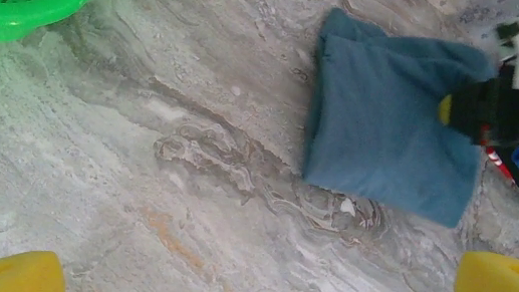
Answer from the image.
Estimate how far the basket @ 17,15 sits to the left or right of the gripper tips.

Left 13.8cm.

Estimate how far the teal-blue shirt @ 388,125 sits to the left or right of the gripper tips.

Right 15.7cm.

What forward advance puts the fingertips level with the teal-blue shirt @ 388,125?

35.7cm.

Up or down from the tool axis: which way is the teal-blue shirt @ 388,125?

Down.

